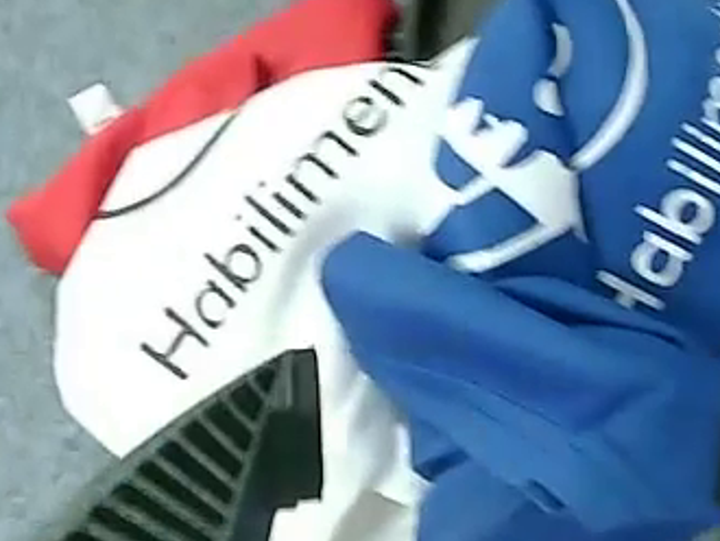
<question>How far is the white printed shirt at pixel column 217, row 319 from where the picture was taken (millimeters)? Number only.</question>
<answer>294</answer>
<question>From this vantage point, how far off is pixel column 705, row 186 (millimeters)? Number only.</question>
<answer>281</answer>
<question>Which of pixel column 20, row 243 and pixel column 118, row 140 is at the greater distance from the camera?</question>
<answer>pixel column 20, row 243</answer>
